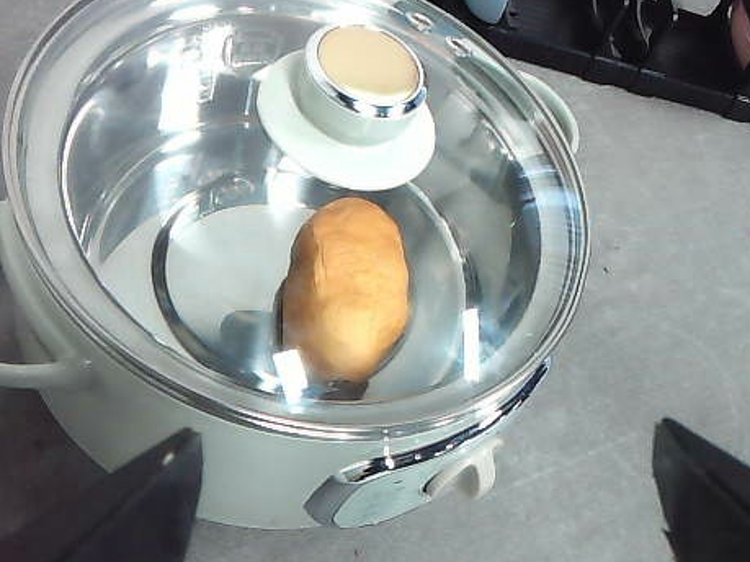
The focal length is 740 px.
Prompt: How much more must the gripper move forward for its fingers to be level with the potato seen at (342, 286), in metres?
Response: 0.199 metres.

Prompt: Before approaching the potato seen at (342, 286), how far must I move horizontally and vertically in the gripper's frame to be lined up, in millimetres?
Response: Left by 40 millimetres, then down by 52 millimetres.

